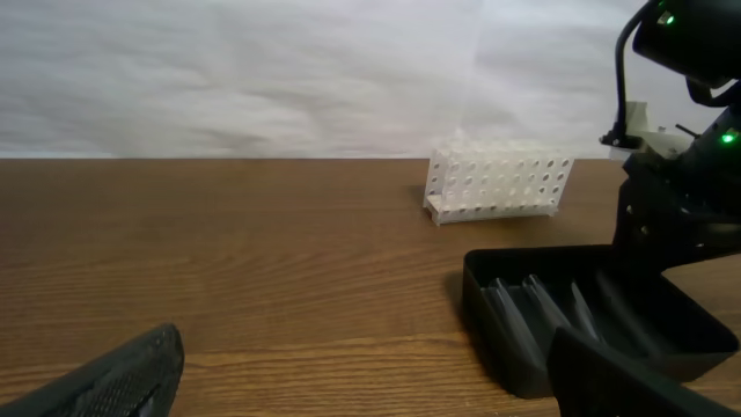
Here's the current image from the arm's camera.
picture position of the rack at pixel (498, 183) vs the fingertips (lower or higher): Higher
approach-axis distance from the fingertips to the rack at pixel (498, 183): 37 cm
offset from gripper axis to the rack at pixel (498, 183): Right by 16 cm / down by 11 cm
